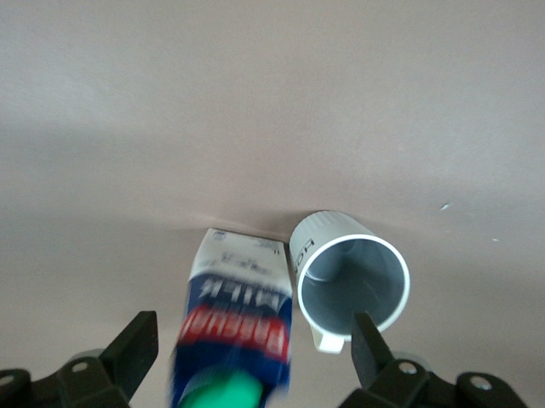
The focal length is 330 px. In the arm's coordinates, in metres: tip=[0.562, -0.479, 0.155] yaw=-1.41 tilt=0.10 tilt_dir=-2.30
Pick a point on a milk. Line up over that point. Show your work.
Milk: pixel (234, 326)
Where the gripper would land: (254, 284)
Gap right in the image ≈ -0.011 m
Gap up in the image ≈ -0.007 m
Image right, in the arm's axes = (cos(yaw), sin(yaw)) = (cos(-1.41), sin(-1.41)) = (0.160, -0.987)
Image up, in the arm's axes = (-sin(yaw), cos(yaw)) = (0.987, 0.160)
Move = gap right · image right + gap up · image up = -0.011 · (0.160, -0.987) + (-0.007) · (0.987, 0.160) = (-0.009, 0.010) m
Goal = tip + move = (0.562, -0.479) + (-0.009, 0.010) = (0.553, -0.469) m
Length of the move = √((-0.009)² + 0.010²) = 0.013 m
Lined up to begin with (within 0.02 m)? 0.013 < 0.02, so yes
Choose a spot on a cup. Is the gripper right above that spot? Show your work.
Cup: pixel (351, 275)
Where the gripper would land: (254, 284)
Gap right in the image ≈ 0.092 m
Gap up in the image ≈ -0.029 m (measured in the arm's xy plane; from this camera angle, the point appears above the landing spot)
Image right, in the arm's axes = (cos(yaw), sin(yaw)) = (cos(-1.41), sin(-1.41)) = (0.160, -0.987)
Image up, in the arm's axes = (-sin(yaw), cos(yaw)) = (0.987, 0.160)
Move = gap right · image right + gap up · image up = 0.092 · (0.160, -0.987) + (-0.029) · (0.987, 0.160) = (-0.014, -0.095) m
Goal = tip + move = (0.562, -0.479) + (-0.014, -0.095) = (0.548, -0.574) m
Length of the move = √((-0.014)² + (-0.095)²) = 0.096 m
Lined up (within 0.02 m)? 0.096 ≥ 0.02, so no
